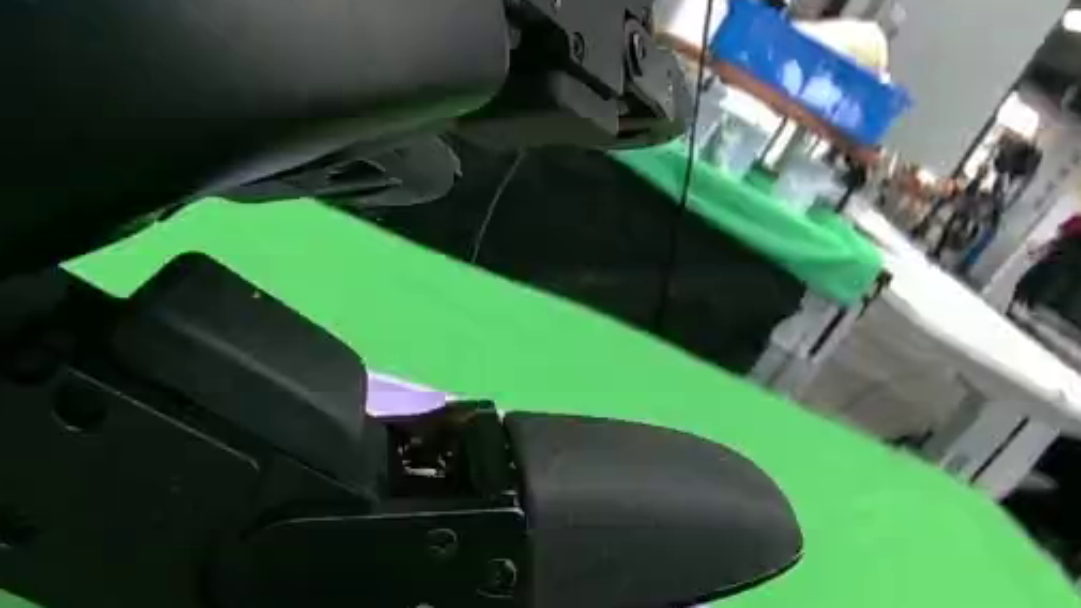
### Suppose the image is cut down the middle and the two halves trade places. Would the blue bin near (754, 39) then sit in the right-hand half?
No

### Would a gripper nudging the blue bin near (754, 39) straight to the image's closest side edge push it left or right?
Right

